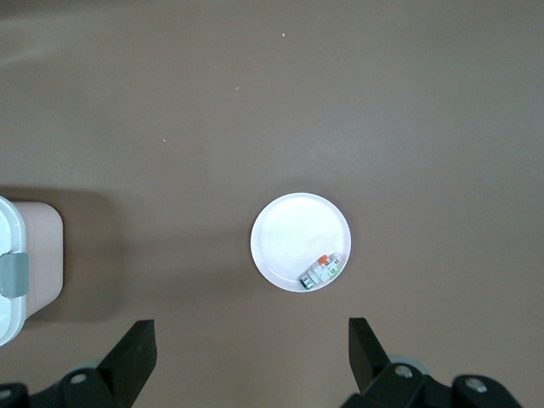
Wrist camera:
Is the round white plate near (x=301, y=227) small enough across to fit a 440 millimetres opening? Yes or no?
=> yes
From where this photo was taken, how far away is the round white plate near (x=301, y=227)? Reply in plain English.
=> The round white plate near (x=301, y=227) lies at roughly 24.3 inches from the camera.
